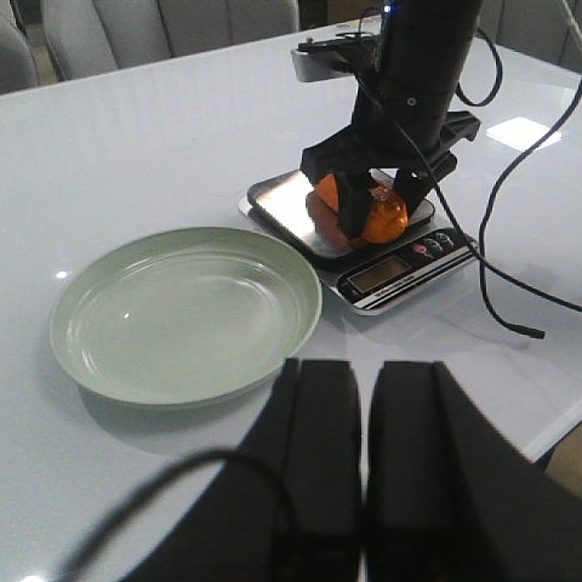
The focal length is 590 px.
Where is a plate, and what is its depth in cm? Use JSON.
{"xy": [188, 315], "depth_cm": 47.2}
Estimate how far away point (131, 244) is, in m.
0.51
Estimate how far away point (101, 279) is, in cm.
48.0
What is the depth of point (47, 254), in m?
0.54
